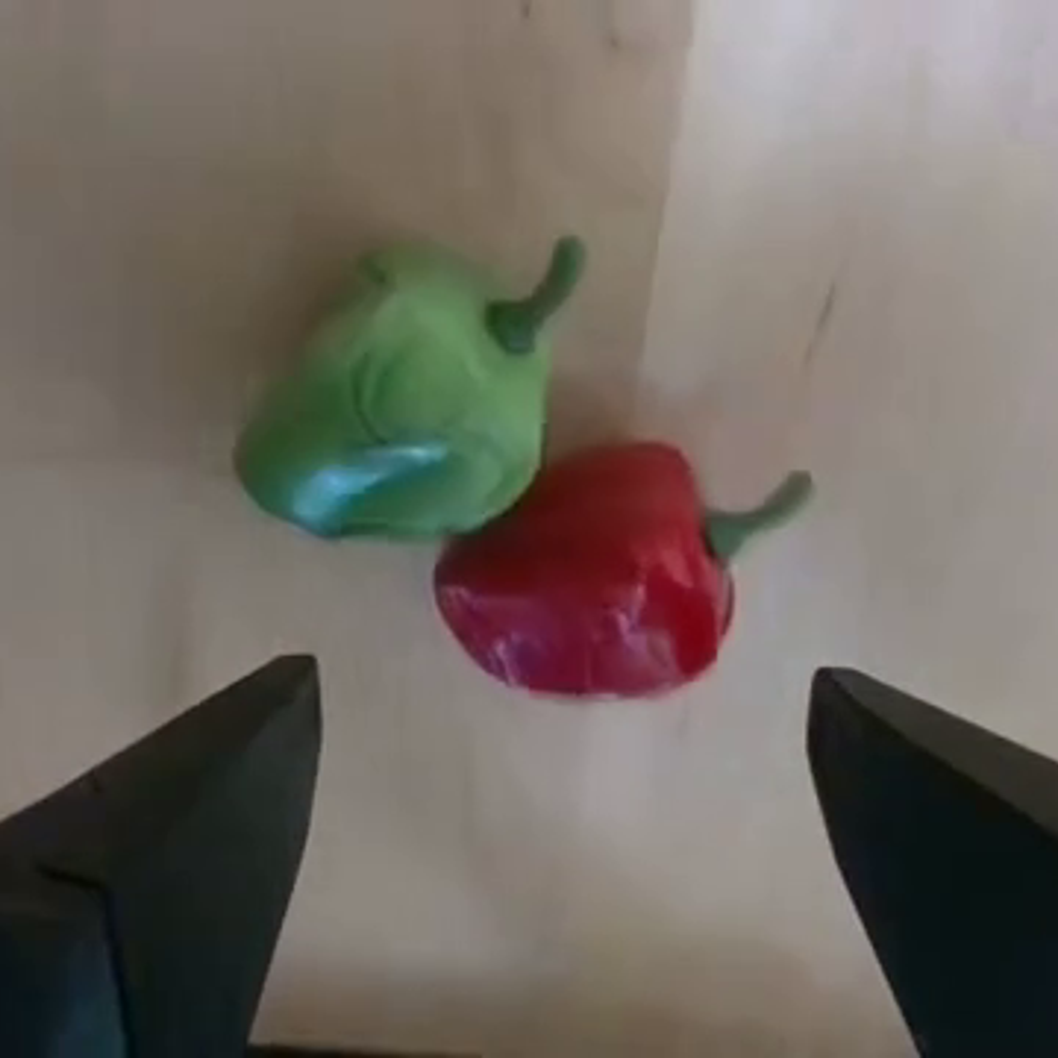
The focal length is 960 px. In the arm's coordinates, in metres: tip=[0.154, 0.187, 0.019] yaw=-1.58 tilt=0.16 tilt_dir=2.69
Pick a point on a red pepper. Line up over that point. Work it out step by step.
Red pepper: pixel (598, 574)
Spot straight below the gripper: (578, 667)
Offset right in the image ≈ 0.002 m
Offset up in the image ≈ 0.012 m
Image right, in the arm's axes = (cos(yaw), sin(yaw)) = (cos(-1.58), sin(-1.58)) = (-0.009, -1.000)
Image up, in the arm's axes = (-sin(yaw), cos(yaw)) = (1.000, -0.009)
Move = offset right × image right + offset up × image up = 0.002 × (-0.009, -1.000) + 0.012 × (1.000, -0.009) = (0.012, -0.002) m
New position = tip + move = (0.154, 0.187) + (0.012, -0.002) = (0.166, 0.185) m
Distance to move = √(0.012² + (-0.002)²) = 0.012 m
Already lined up (within 0.02 m)? 0.012 < 0.02, so yes
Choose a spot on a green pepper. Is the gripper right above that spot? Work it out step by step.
Green pepper: pixel (398, 398)
Spot straight below the gripper: (578, 667)
Offset right in the image ≈ -0.020 m
Offset up in the image ≈ 0.034 m
Image right, in the arm's axes = (cos(yaw), sin(yaw)) = (cos(-1.58), sin(-1.58)) = (-0.009, -1.000)
Image up, in the arm's axes = (-sin(yaw), cos(yaw)) = (1.000, -0.009)
Move = offset right × image right + offset up × image up = -0.020 × (-0.009, -1.000) + 0.034 × (1.000, -0.009) = (0.034, 0.020) m
New position = tip + move = (0.154, 0.187) + (0.034, 0.020) = (0.188, 0.207) m
Distance to move = √(0.034² + 0.020²) = 0.039 m
Lined up (within 0.02 m)? 0.039 ≥ 0.02, so no
